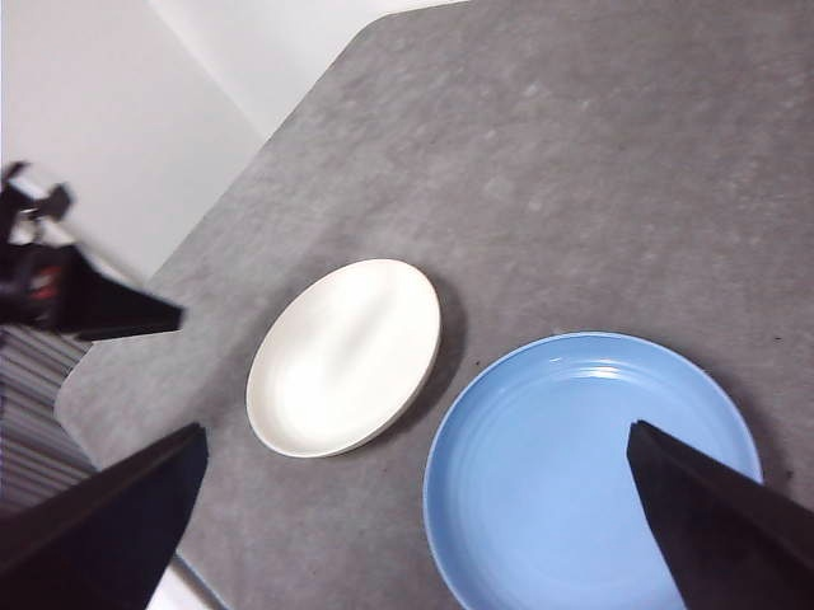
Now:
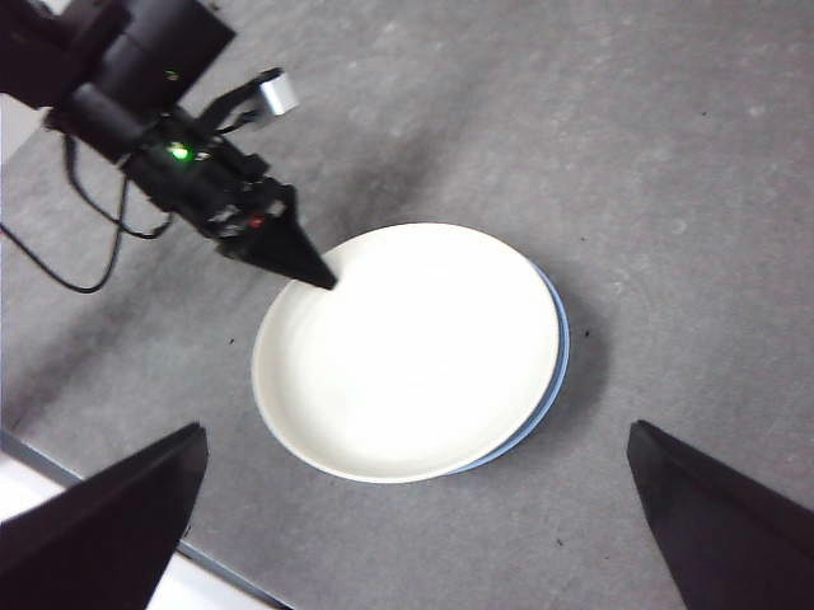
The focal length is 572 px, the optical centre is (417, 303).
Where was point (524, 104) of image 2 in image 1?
[691, 165]
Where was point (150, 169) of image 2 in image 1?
moved
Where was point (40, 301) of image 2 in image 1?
[190, 386]
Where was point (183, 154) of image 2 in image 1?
moved
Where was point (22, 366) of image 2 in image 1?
hidden
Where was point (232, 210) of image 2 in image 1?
moved
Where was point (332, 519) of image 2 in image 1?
out of view
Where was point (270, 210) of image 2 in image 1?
moved
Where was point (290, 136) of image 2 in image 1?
[423, 214]
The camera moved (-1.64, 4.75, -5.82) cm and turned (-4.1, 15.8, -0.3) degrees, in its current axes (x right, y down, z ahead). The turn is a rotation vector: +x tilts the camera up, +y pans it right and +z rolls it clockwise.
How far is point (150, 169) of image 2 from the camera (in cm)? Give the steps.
Same point in image 1: it moved, so can't triangulate
Depth ≈ 35.8 cm
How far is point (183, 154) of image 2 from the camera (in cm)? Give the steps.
Same point in image 1: it moved, so can't triangulate
Depth ≈ 35.9 cm
